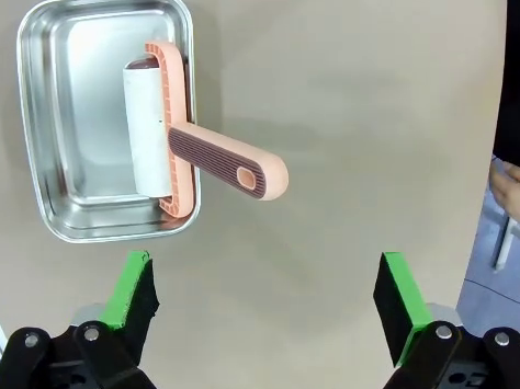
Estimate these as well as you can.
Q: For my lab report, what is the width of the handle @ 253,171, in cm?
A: about 2.4 centimeters
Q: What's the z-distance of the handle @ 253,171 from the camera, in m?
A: about 0.201 meters
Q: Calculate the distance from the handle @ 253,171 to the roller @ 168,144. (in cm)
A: about 10.1 centimeters
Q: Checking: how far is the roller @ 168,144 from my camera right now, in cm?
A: about 27.7 centimeters
